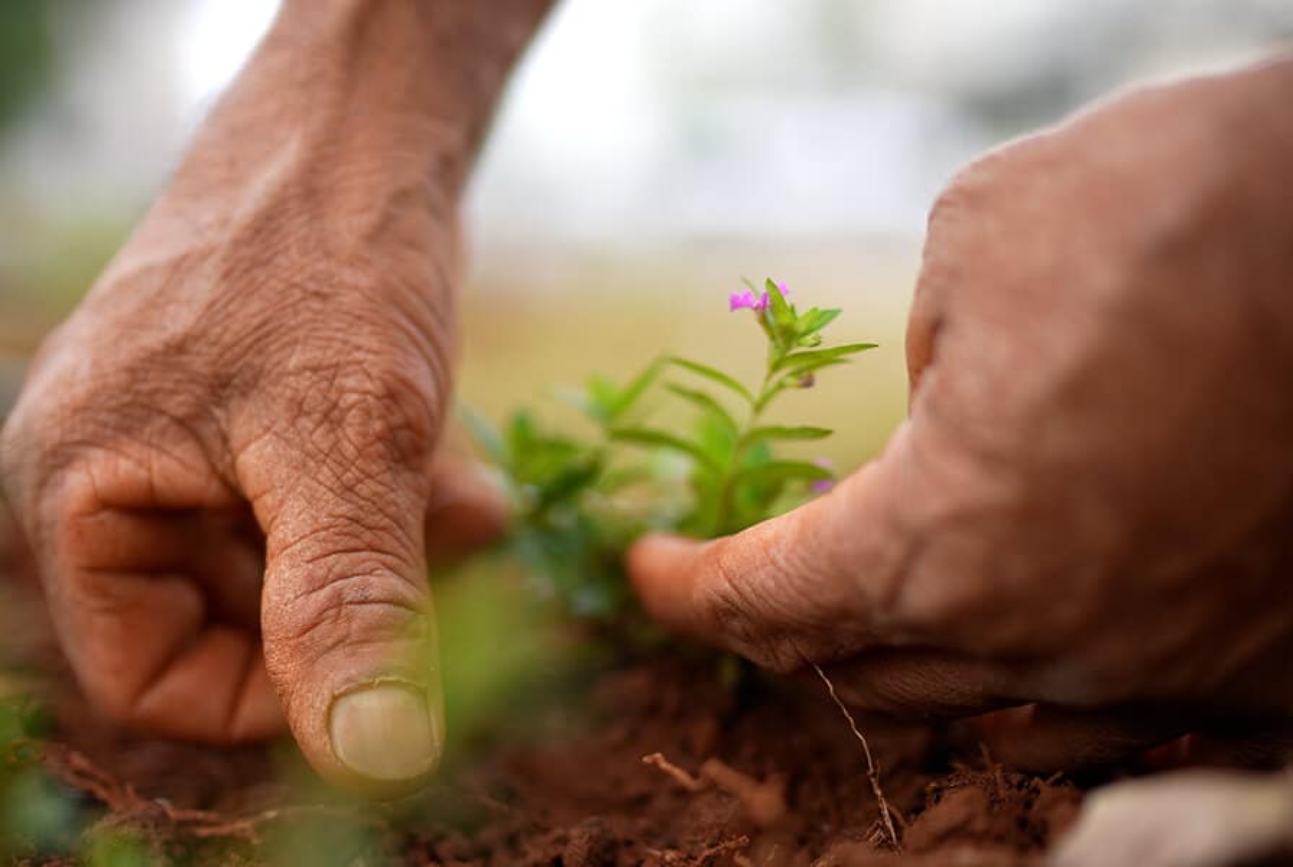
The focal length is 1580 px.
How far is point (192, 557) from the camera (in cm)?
26.8
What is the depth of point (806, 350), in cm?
22.7
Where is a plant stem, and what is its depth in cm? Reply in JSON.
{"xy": [741, 450], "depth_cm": 25.0}
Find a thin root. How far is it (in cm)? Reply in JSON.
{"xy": [870, 766], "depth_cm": 20.6}
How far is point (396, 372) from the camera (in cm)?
23.5
